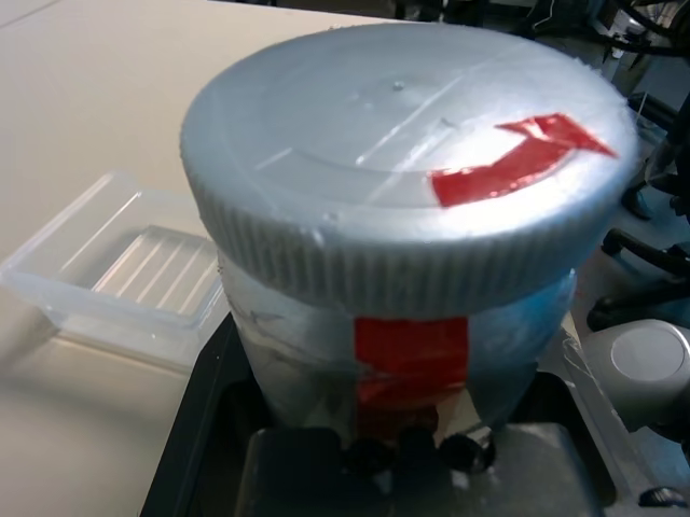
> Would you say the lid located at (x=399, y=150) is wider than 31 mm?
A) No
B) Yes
B
